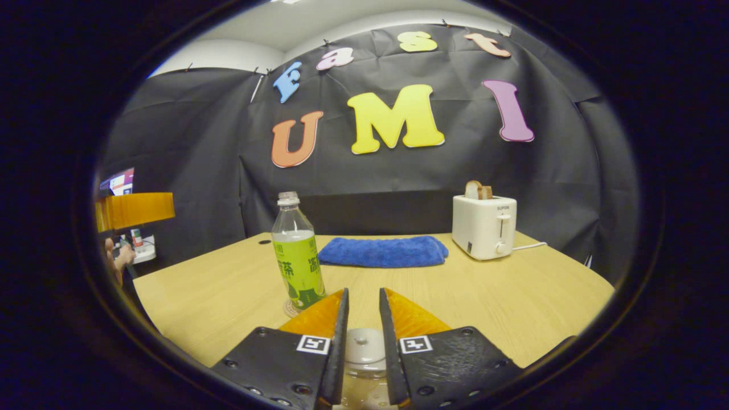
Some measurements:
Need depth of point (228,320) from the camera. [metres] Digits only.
0.218
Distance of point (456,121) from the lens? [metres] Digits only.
0.532
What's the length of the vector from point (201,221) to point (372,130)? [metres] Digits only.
0.986
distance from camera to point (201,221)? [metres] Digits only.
0.727
